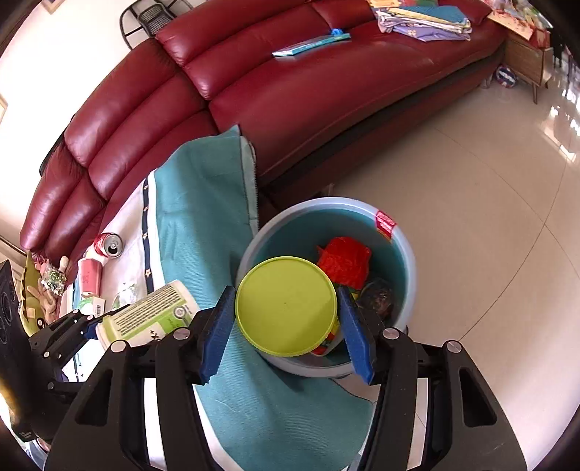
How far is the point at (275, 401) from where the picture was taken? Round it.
about 7 inches

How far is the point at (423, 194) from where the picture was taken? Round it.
about 27 inches

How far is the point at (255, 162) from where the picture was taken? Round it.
about 20 inches

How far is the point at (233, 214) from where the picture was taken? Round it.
about 19 inches

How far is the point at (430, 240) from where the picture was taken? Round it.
about 24 inches

